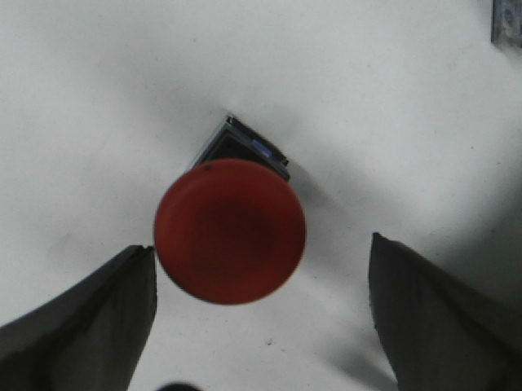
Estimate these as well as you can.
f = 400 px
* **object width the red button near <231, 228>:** 4 cm
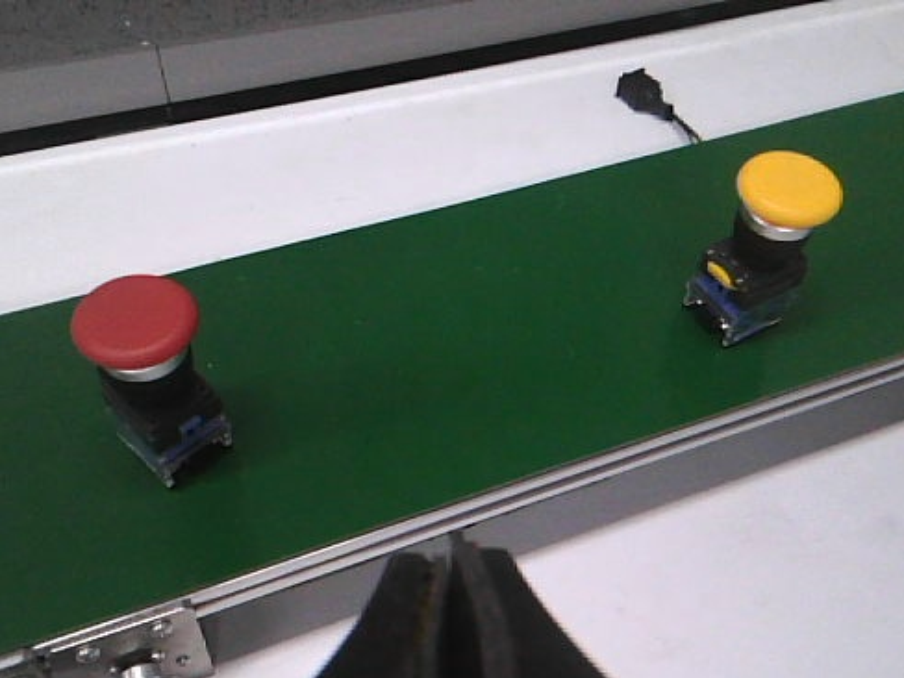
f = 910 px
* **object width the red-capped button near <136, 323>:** 4 cm
